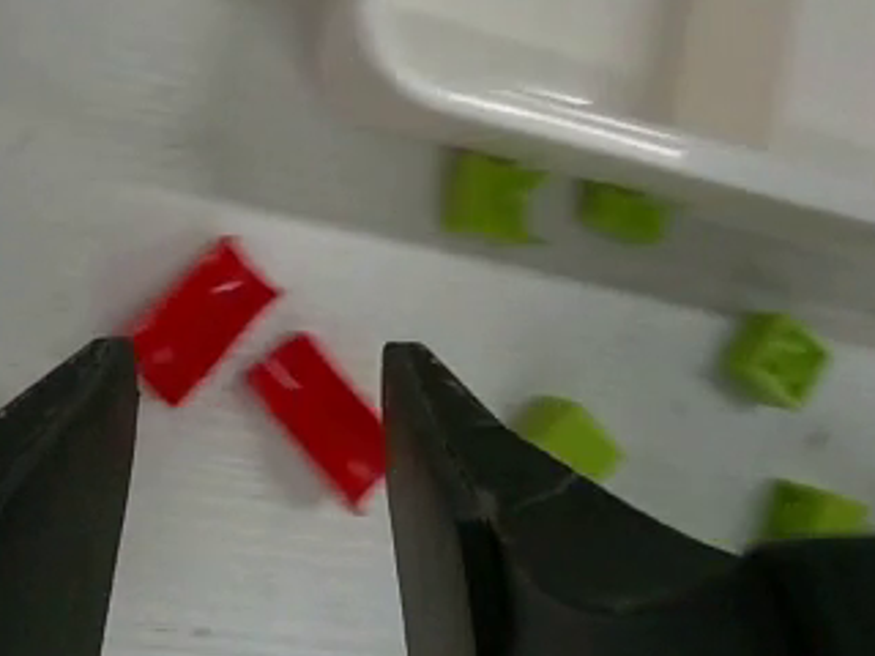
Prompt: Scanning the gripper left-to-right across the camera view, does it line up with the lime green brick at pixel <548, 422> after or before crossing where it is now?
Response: After

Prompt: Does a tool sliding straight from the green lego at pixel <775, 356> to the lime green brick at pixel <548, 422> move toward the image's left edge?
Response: Yes

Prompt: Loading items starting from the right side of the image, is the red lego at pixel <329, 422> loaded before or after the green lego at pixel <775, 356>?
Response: After

